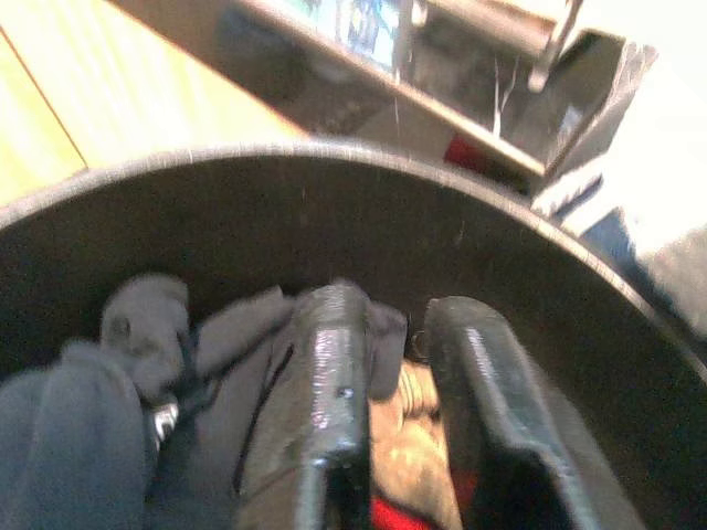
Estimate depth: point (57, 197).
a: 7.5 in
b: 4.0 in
a
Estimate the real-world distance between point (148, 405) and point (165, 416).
0.4 in.
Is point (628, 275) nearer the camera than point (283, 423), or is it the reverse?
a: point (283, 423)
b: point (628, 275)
a
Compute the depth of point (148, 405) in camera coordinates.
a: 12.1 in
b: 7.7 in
b
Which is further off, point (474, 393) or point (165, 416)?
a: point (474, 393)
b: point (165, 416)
b
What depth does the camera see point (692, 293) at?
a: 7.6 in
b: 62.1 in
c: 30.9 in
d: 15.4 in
a
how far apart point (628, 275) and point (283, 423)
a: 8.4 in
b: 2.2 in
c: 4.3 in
a
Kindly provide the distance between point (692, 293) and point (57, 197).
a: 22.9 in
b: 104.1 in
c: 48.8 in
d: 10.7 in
d
